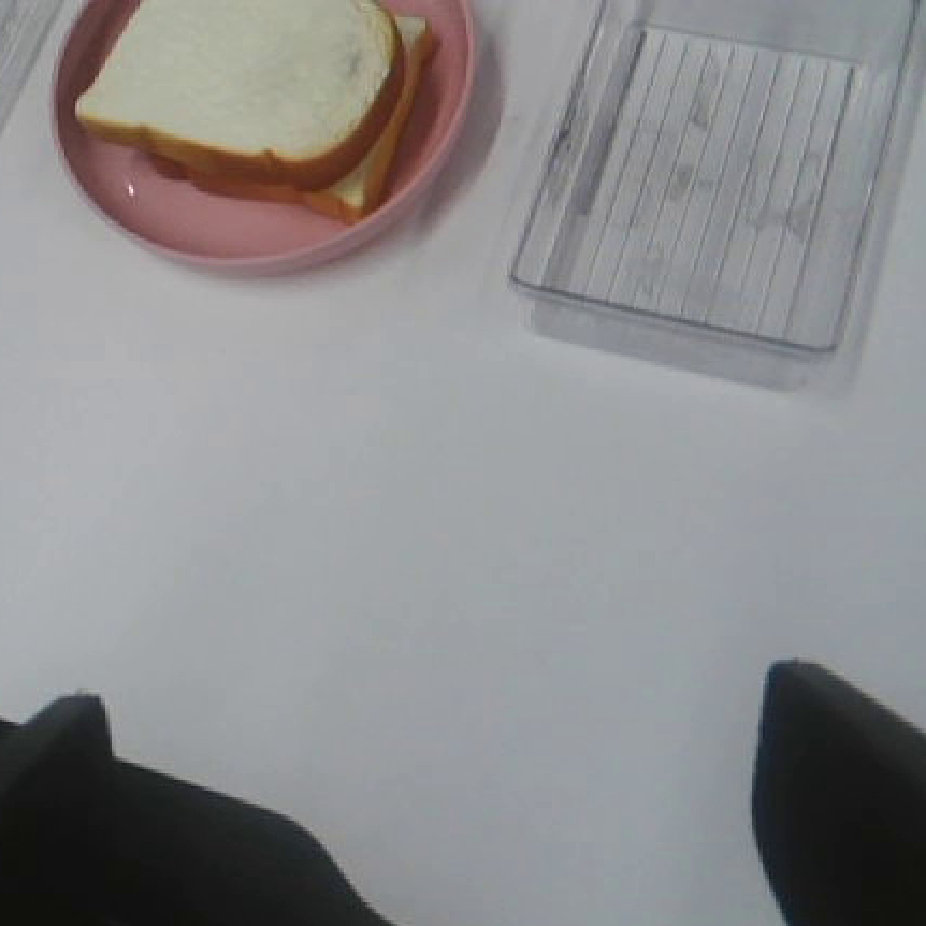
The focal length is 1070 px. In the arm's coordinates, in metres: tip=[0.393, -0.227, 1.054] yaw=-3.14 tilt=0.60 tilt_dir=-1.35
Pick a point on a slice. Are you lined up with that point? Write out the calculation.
Slice: pixel (258, 91)
Going straight down, the gripper lands at: (509, 729)
Gap right in the image ≈ -0.104 m
Gap up in the image ≈ 0.271 m
Image right, in the arm's axes = (cos(yaw), sin(yaw)) = (cos(-3.14), sin(-3.14)) = (-1.000, -0.002)
Image up, in the arm's axes = (-sin(yaw), cos(yaw)) = (0.002, -1.000)
Move = gap right * image right + gap up * image up = -0.104 * (-1.000, -0.002) + 0.271 * (0.002, -1.000) = (0.105, -0.271) m
New position = tip + move = (0.393, -0.227) + (0.105, -0.271) = (0.498, -0.498) m
Length of the move = sqrt(0.105^2 + (-0.271)^2) = 0.291 m
Lined up (within 0.02 m)? 0.291 >= 0.02, so no
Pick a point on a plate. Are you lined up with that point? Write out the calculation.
Plate: pixel (226, 235)
Going straight down, the gripper lands at: (509, 729)
Gap right in the image ≈ -0.130 m
Gap up in the image ≈ 0.225 m
Image right, in the arm's axes = (cos(yaw), sin(yaw)) = (cos(-3.14), sin(-3.14)) = (-1.000, -0.002)
Image up, in the arm's axes = (-sin(yaw), cos(yaw)) = (0.002, -1.000)
Move = gap right * image right + gap up * image up = -0.130 * (-1.000, -0.002) + 0.225 * (0.002, -1.000) = (0.130, -0.225) m
New position = tip + move = (0.393, -0.227) + (0.130, -0.225) = (0.523, -0.452) m
Length of the move = sqrt(0.130^2 + (-0.225)^2) = 0.260 m
Lined up (within 0.02 m)? 0.260 >= 0.02, so no
